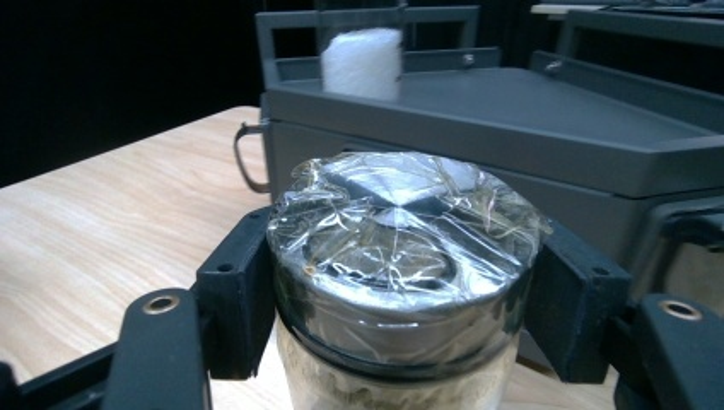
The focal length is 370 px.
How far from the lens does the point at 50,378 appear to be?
0.061m

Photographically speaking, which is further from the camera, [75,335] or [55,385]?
[75,335]

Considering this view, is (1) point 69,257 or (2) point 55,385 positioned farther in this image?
(1) point 69,257

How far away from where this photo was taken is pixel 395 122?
0.159m

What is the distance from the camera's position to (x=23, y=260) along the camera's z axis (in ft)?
0.862

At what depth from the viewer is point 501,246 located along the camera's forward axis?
0.245 ft

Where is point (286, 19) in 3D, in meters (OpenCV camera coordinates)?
(-0.053, -0.130, 0.260)

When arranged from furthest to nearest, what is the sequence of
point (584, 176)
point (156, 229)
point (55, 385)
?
point (156, 229), point (584, 176), point (55, 385)

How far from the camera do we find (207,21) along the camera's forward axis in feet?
3.615

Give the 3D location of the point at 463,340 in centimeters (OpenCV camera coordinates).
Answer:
(1.8, 2.4, 6.7)

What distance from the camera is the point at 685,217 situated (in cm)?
12.3

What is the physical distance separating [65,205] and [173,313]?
1.166 ft

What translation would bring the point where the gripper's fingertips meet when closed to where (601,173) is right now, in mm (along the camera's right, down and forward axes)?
(74, -17, 14)

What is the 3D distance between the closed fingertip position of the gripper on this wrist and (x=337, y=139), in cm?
7.7

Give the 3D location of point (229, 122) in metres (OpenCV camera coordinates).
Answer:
(-0.173, -0.108, 0.486)

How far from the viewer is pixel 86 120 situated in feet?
2.640

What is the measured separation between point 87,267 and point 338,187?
24.4cm

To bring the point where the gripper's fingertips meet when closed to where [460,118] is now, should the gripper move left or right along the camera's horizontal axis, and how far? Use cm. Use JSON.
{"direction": "right", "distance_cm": 3.0}

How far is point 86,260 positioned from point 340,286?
0.883 feet

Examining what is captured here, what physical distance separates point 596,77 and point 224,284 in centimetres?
26.6

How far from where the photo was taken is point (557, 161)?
5.22 inches

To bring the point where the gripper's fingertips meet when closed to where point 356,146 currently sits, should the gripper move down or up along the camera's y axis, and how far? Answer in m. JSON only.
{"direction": "up", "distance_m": 0.034}

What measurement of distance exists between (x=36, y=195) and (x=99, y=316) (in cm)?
23.1

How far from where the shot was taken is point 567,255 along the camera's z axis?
2.95 inches

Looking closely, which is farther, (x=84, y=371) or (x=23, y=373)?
(x=23, y=373)

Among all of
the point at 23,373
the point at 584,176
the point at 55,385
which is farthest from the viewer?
the point at 23,373
